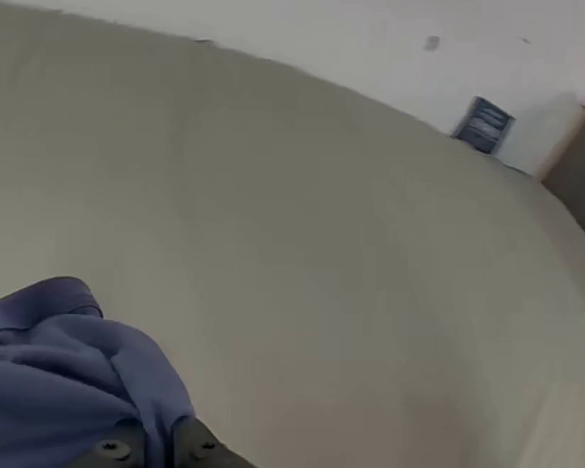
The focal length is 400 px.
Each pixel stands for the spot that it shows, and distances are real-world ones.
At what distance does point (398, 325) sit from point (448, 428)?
0.357 ft

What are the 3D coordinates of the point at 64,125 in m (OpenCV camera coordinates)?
(-0.235, -0.120, 0.369)

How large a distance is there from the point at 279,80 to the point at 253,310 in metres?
0.568

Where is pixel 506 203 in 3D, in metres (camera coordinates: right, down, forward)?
(0.486, -0.069, 0.846)

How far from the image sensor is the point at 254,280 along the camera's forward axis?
33.8cm

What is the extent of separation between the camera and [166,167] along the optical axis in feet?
1.286

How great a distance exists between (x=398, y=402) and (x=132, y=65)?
1.838ft

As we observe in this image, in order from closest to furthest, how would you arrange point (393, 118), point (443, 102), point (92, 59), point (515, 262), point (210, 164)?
point (210, 164) → point (92, 59) → point (515, 262) → point (393, 118) → point (443, 102)

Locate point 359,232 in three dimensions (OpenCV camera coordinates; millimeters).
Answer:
(77, -1, 466)

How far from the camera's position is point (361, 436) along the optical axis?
28.3 cm

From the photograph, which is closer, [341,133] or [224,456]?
[224,456]

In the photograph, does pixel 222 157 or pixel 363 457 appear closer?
pixel 363 457

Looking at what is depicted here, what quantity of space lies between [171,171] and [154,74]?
24.4 cm

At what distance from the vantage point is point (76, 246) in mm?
274

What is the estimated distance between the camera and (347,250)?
16.96 inches

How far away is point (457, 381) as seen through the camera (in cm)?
37.4

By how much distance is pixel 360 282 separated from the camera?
0.403 metres

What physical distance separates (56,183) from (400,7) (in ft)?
2.927

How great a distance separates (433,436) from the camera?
314 mm

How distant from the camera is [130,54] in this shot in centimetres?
57.5

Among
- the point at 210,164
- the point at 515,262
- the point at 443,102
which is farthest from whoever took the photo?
the point at 443,102

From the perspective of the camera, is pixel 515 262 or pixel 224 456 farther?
pixel 515 262

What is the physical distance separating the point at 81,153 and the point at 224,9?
2.011 feet
